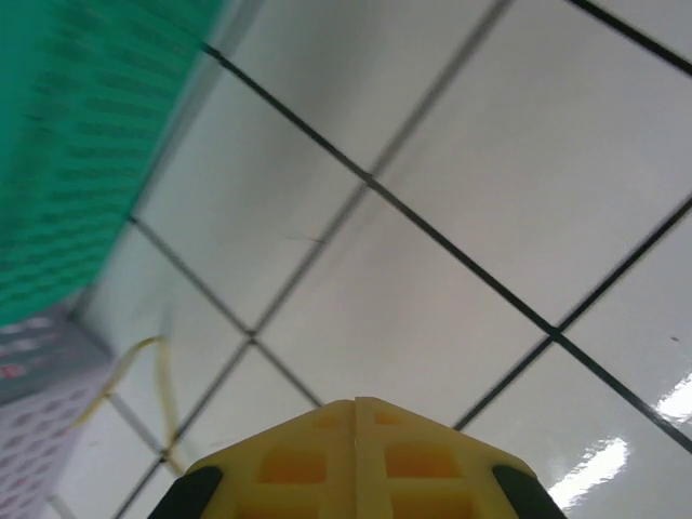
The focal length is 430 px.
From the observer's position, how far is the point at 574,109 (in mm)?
160

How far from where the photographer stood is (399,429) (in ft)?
0.245

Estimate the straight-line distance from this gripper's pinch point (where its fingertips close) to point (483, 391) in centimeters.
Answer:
10.7

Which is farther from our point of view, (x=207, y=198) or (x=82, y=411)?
(x=82, y=411)

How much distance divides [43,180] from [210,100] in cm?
8.9

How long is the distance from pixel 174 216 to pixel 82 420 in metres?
0.142

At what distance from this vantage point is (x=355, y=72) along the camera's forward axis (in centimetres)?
18.8

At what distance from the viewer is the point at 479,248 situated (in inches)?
6.96

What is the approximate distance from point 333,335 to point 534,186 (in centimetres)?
10.9

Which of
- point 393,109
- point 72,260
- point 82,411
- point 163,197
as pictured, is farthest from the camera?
point 82,411

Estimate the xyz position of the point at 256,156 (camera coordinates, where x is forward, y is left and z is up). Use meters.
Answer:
(0.209, 0.044, 0.053)

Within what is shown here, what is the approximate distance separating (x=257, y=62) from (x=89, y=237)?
0.119 meters

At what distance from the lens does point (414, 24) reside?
0.583ft

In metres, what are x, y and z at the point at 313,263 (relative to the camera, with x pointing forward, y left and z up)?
(0.204, 0.016, 0.000)

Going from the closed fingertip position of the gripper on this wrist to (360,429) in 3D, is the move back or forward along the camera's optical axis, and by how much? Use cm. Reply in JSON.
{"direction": "back", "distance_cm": 1.9}

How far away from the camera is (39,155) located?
147mm

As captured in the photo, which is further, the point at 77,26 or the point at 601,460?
the point at 601,460

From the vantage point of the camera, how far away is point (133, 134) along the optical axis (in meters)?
0.194

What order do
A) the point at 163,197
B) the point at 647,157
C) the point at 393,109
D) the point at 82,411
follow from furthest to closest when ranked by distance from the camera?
the point at 82,411
the point at 163,197
the point at 393,109
the point at 647,157

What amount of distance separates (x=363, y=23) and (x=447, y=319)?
0.439ft

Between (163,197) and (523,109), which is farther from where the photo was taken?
(163,197)

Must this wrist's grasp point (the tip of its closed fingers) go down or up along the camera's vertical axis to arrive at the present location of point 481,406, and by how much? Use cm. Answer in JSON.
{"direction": "down", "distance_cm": 2.6}

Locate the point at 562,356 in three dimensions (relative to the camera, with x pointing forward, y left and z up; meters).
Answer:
(0.169, -0.087, -0.037)

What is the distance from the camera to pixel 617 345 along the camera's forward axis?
162mm

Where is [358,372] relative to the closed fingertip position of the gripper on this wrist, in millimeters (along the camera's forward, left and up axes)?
(107, -4, -16)

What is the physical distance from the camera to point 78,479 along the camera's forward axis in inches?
10.85
